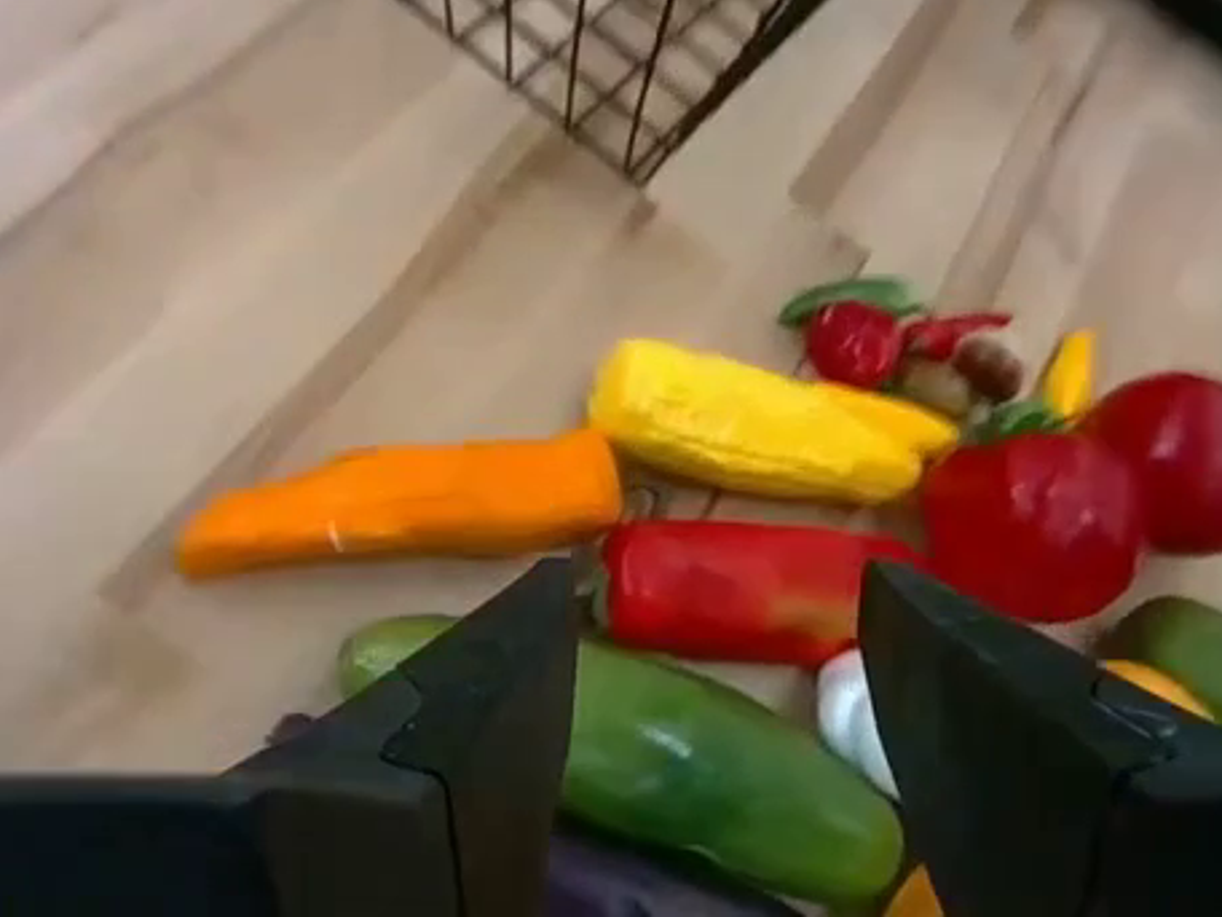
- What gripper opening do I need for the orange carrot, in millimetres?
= 31
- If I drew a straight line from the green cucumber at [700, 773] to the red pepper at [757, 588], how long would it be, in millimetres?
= 56
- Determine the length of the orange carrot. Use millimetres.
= 119
